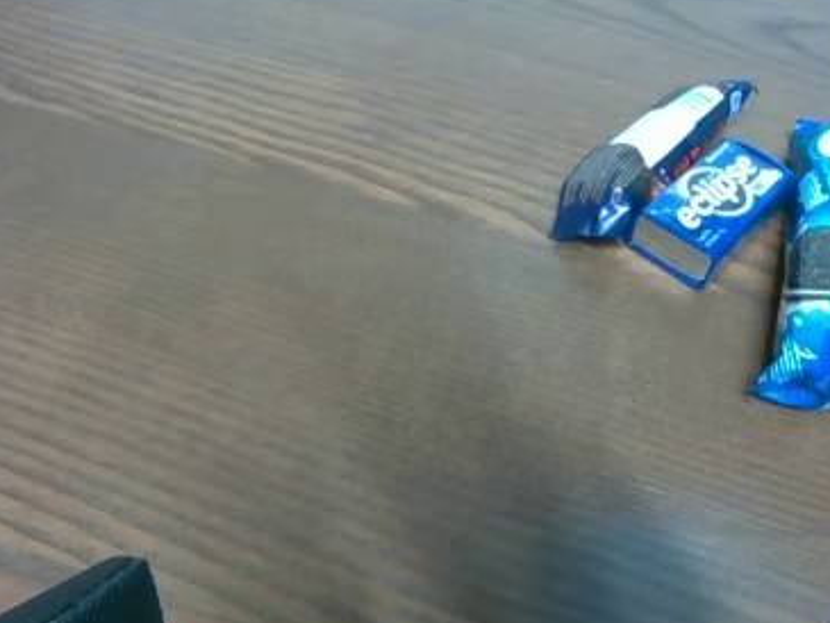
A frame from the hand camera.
Along the camera's viewing axis, the blue Eclipse pack at pixel (737,187) is 31.5 cm out.
A grasp on the blue Eclipse pack at pixel (737,187) requires a jaw opening of about 3.6 cm.
